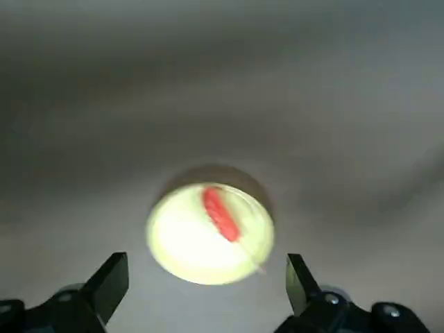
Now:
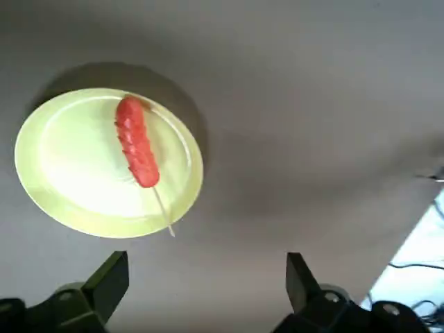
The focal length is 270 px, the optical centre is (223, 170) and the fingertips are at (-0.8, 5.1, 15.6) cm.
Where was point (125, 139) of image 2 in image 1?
[212, 214]
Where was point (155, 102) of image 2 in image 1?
[224, 184]
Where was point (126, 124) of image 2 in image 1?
[211, 205]
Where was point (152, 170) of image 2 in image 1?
[234, 229]
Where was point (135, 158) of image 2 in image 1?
[221, 224]
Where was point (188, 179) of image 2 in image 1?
[262, 228]
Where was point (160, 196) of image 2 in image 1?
[245, 246]
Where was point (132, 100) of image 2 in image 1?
[211, 190]
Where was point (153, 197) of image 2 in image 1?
[240, 248]
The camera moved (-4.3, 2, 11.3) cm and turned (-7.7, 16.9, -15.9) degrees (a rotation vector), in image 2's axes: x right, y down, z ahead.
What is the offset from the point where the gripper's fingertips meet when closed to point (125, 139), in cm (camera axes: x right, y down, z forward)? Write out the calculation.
Match in image 1: (212, 214)
Lens distortion: small
Corrected for the turn = (212, 214) rotated by (7.7, -16.9, 15.9) degrees = (123, 163)
Disparity in y = 163 - 139 = 24 px
Pixels from centre = 163 - 170 = -7 px
Depth = (focal length * move down - pixels from centre * move ahead) / disparity = (270 * 2 - (-7) * 11.3) / 24 = (540 - (-79.1)) / 24 = 619.1 / 24 = 25.8 cm
Right of the camera = (x - centre x) * depth / focal length = (125 - 223) * 25.8 / 270 = -9.4 cm
Down from the camera = (y - centre y) * depth / focal length = (139 - 170) * 25.8 / 270 = -3.0 cm
Offset = (right, down, depth) - fingertips = (-9.4, -3.0, 25.8) - (-0.8, 5.1, 15.6) = (-8.6, -8.1, 10.2) cm
Would the fingertips close on that exact spot? no
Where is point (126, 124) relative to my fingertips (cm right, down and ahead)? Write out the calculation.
Match in image 1: (211, 205)
Lens distortion: small
Corrected for the turn = (211, 205) rotated by (7.7, -16.9, 15.9) degrees = (124, 153)
Disparity in y = 153 - 124 = 29 px
Pixels from centre = 153 - 170 = -17 px
Depth = (focal length * move down - pixels from centre * move ahead) / disparity = (270 * 2 - (-17) * 11.3) / 29 = (540 - (-192.1)) / 29 = 732.1 / 29 = 25.2 cm
Right of the camera = (x - centre x) * depth / focal length = (126 - 223) * 25.2 / 270 = -9.1 cm
Down from the camera = (y - centre y) * depth / focal length = (124 - 170) * 25.2 / 270 = -4.3 cm
Offset = (right, down, depth) - fingertips = (-9.1, -4.3, 25.2) - (-0.8, 5.1, 15.6) = (-8.3, -9.4, 9.6) cm
Would the fingertips close on that exact spot? no
